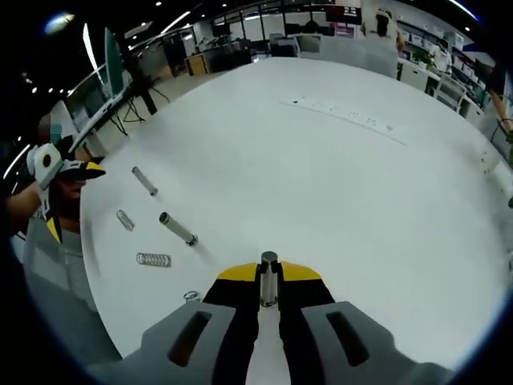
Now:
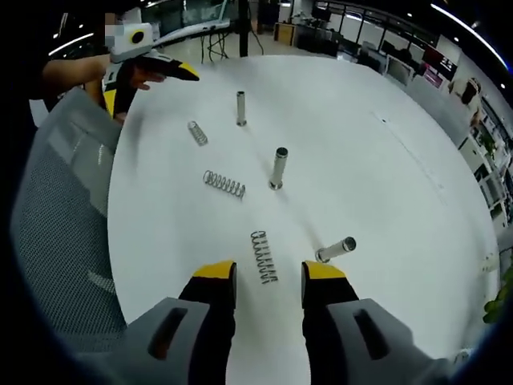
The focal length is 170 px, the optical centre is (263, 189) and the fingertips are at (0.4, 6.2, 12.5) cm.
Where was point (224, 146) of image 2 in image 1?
[146, 223]
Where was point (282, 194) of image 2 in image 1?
[201, 246]
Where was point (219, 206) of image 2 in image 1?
[157, 278]
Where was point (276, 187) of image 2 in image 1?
[192, 243]
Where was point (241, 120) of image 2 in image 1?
[153, 190]
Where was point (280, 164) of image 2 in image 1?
[172, 228]
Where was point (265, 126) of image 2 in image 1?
[173, 184]
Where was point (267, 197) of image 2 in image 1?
[189, 255]
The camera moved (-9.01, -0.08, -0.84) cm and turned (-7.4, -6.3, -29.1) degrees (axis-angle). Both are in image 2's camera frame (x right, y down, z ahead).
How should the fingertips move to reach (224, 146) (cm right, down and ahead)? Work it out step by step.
In image 1: (146, 223)
Lens distortion: too large to triangulate
Estimated depth ≈ 23.0 cm
Right of the camera ≈ -5.6 cm
Down from the camera ≈ -6.1 cm
Offset = (right, down, depth) − fingertips = (-5.6, -6.1, 23.0) − (0.4, 6.2, 12.5) = (-6.0, -12.3, 10.5) cm
Is that point where the fingertips would close? no
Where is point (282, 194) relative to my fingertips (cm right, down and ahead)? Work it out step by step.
In image 1: (201, 246)
Lens distortion: too large to triangulate
Estimated depth ≈ 19.5 cm
Right of the camera = (x − centre x) × depth / focal length = (282 − 263) × 19.5 / 170 = 2.2 cm
Down from the camera = (y − centre y) × depth / focal length = (194 − 189) × 19.5 / 170 = 0.6 cm
Offset = (right, down, depth) − fingertips = (2.2, 0.6, 19.5) − (0.4, 6.2, 12.5) = (1.8, -5.6, 7.0) cm
Is that point where the fingertips would close? no
